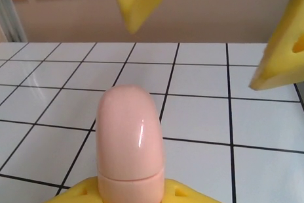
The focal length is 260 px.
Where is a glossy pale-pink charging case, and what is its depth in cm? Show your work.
Pixel: (128, 139)
Endpoints: (97, 159), (163, 157)
Apparent size = √((163 - 97)² + (159 - 157)²) = 66 px
True size ≈ 1.9 cm
Depth = focal length · true size / apparent size = 260 · 1.9 / 66 = 7.5 cm
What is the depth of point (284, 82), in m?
0.08
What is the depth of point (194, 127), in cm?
36.9
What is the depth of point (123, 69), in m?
0.52
